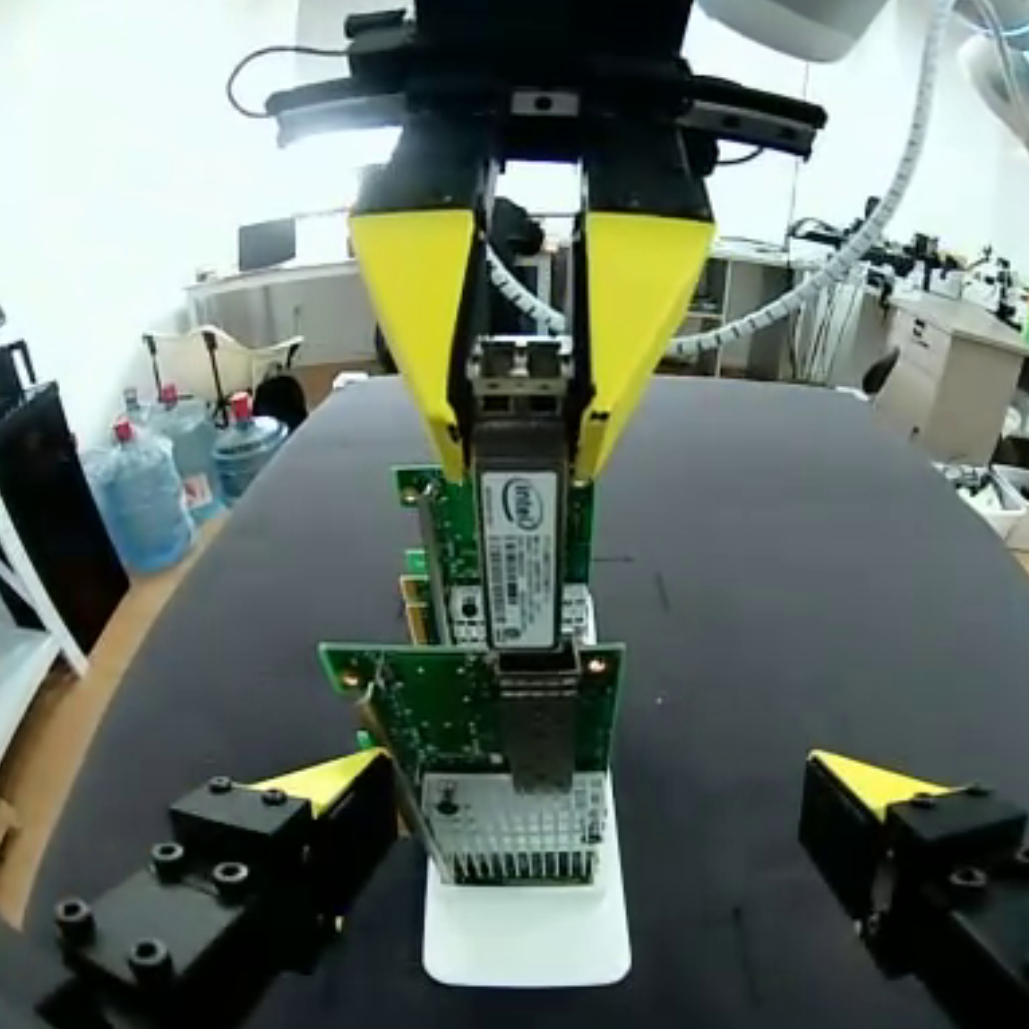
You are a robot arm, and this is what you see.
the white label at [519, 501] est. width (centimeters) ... 1.2
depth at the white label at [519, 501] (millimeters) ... 96
